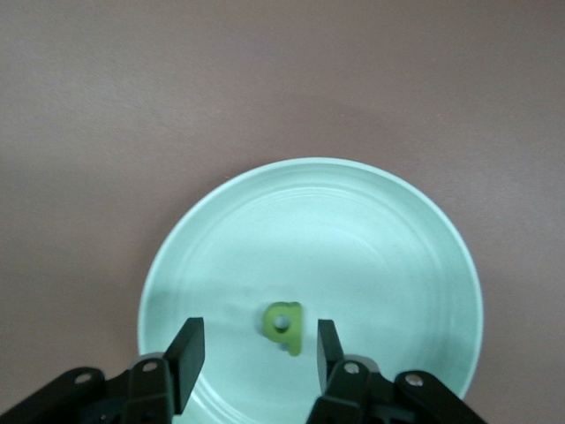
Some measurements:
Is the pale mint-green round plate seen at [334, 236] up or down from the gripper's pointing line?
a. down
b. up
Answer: b
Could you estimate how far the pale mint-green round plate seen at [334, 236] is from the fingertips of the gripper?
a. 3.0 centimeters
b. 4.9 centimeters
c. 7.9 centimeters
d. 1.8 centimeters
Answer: c
